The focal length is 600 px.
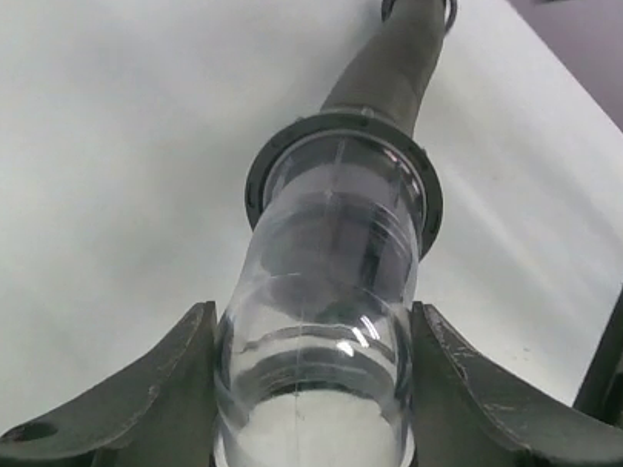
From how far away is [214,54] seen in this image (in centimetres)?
44.3

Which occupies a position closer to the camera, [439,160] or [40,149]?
[40,149]

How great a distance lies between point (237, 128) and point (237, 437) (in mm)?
330

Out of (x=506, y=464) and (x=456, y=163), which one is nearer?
(x=506, y=464)

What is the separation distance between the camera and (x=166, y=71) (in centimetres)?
41.4

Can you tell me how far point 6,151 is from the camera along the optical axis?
0.332 m

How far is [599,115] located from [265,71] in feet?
1.447

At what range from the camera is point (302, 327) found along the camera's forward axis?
0.391ft

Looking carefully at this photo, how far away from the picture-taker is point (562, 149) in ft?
2.036

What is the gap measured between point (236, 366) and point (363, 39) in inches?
18.55

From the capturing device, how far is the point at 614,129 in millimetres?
703

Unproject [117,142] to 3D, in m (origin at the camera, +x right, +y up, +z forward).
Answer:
(-0.118, 0.056, 0.370)

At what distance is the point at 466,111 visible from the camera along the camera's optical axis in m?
0.567

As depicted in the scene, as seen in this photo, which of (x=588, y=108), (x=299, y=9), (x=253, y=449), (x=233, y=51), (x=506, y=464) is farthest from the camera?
(x=588, y=108)

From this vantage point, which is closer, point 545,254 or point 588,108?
point 545,254

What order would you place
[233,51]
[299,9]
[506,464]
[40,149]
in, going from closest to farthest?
1. [506,464]
2. [40,149]
3. [233,51]
4. [299,9]

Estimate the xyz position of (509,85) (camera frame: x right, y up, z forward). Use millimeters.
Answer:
(208, 156, 627)

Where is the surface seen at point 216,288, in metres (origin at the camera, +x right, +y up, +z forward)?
(-0.056, -0.032, 0.359)

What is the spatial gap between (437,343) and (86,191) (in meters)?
0.280

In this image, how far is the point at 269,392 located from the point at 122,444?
46mm

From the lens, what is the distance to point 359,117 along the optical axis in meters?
0.201

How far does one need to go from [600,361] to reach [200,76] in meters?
0.403

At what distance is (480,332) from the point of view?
1.470 feet
